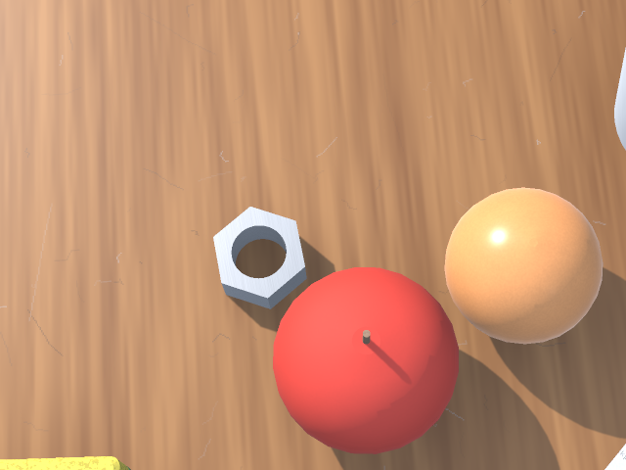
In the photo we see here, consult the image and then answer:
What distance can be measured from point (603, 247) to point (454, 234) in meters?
0.071

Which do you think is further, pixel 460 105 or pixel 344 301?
pixel 460 105

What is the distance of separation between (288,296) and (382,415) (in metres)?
0.083

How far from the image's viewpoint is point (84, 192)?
497 millimetres

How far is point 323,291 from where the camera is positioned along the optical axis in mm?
427

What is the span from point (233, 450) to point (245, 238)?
81mm

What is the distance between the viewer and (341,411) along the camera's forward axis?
0.414 meters

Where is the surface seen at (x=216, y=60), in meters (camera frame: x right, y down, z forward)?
(-0.040, -0.072, 0.512)

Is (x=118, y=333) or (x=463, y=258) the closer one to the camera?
(x=463, y=258)

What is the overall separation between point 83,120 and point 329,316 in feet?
0.499

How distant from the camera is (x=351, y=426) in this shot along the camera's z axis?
41.5 centimetres

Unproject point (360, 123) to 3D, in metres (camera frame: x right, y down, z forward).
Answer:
(0.019, -0.045, 0.502)

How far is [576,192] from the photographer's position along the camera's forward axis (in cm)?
49.0

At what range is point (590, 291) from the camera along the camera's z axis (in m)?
0.435

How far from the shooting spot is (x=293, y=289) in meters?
0.481

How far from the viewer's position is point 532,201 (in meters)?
0.436

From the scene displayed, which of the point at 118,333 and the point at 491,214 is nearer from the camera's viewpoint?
the point at 491,214

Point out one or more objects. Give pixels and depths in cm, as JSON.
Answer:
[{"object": "ball", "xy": [523, 265], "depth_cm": 42.4}]
